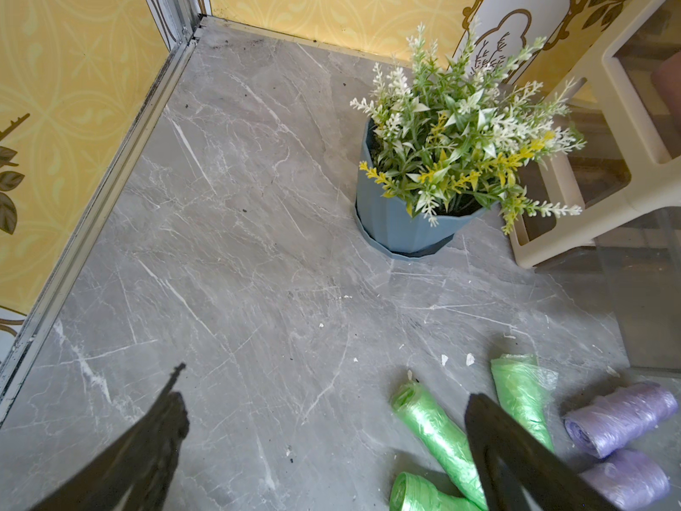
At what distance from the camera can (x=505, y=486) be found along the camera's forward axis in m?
0.08

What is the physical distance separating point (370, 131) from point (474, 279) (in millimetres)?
215

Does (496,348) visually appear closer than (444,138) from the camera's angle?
No

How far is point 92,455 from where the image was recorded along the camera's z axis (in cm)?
25.2

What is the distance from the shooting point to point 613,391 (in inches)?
12.74

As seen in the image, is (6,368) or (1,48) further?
(6,368)

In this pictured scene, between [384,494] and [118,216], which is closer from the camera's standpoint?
[384,494]

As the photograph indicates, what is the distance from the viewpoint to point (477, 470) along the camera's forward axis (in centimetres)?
9.3

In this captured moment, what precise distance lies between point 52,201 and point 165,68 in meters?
0.26

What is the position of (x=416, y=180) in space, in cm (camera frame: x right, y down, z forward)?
(5.2, -5.0, 20.3)

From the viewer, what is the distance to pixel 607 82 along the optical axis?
0.822ft

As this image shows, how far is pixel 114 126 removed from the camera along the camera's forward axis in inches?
15.06

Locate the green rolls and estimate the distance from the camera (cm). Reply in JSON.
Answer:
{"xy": [437, 429], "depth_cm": 26.9}

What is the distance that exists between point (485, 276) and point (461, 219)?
0.524 feet

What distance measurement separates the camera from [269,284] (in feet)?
1.07

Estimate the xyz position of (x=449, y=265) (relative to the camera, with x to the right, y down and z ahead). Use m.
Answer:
(0.134, 0.011, 0.364)

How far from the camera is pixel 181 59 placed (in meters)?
0.42

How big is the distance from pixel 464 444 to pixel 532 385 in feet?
0.28
